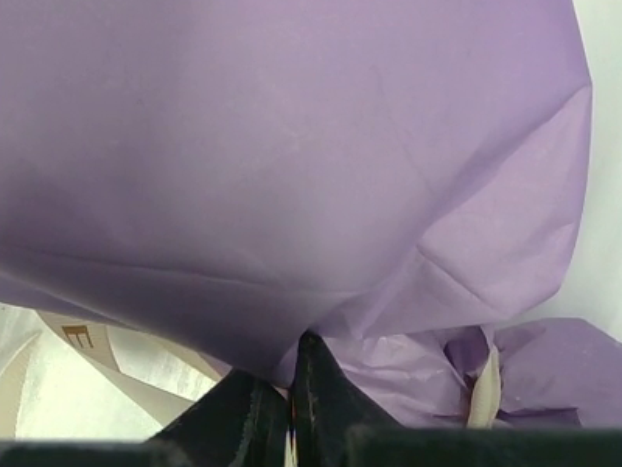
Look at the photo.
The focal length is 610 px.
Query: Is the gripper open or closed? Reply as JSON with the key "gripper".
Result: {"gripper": "closed"}
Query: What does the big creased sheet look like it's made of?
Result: Paper or thin plastic
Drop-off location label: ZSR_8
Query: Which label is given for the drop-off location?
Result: The drop-off location label is ZSR_8.
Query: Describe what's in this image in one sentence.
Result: A close-up of creased purple sheet material with dark gripper fingers at the bottom edge and a beige ribbon-like strip with lettering at the lower left, over a pale surface.
Query: Camera distance of the point at (53, 218)?
Result: Around 14.0 cm.
Query: Please report the distance between the lens and the point at (487, 405).
Result: Around 18.3 cm.
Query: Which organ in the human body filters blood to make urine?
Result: The kidneys
